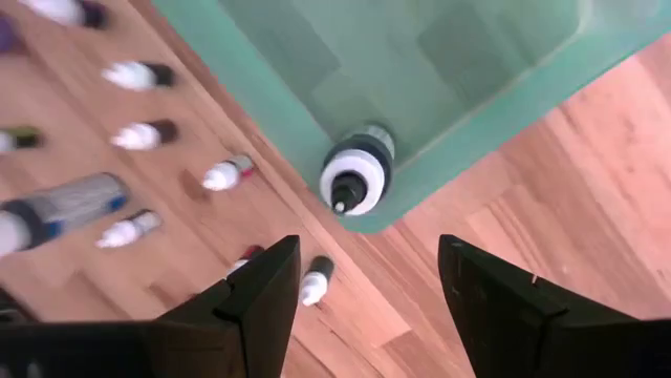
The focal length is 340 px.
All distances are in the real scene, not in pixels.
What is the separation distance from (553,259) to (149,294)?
13.46 inches

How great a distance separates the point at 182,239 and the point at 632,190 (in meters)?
0.34

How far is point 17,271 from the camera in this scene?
1.107ft

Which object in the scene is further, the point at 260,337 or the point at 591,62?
the point at 591,62

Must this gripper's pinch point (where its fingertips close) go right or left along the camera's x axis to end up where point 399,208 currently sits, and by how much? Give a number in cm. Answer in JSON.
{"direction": "right", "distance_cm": 3.2}

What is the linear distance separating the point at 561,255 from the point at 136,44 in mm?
341

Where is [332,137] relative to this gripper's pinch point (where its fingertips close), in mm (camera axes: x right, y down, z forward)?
(-16, -57, 133)

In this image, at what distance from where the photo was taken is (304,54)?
0.747 ft

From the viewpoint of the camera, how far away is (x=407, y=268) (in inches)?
10.30

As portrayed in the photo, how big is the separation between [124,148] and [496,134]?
0.28 m

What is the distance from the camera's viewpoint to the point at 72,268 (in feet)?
1.06

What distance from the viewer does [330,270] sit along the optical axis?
10.54 inches

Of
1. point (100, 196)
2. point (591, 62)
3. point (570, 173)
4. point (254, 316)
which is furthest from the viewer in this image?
point (100, 196)

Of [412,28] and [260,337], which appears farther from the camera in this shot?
[412,28]

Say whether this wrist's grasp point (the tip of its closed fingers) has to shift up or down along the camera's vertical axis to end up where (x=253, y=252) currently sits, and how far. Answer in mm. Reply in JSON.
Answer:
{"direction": "down", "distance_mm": 31}

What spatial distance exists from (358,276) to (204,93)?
180 mm

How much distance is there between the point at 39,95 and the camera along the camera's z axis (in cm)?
27.2

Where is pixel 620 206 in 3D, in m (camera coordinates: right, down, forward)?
(0.186, 0.010, 0.225)

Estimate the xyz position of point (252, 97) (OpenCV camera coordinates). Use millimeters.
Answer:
(-63, -67, 243)

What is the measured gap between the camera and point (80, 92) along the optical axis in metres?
0.27

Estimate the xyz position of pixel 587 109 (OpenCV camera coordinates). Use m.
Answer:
(0.153, -0.051, 0.210)

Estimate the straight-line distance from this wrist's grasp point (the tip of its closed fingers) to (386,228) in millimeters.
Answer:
147

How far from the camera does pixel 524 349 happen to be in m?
0.06

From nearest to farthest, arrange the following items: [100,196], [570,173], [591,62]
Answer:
[591,62] → [570,173] → [100,196]

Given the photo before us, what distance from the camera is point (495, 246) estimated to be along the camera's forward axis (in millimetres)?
246

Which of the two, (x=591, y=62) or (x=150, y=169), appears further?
(x=150, y=169)

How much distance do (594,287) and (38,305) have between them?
19.93 inches
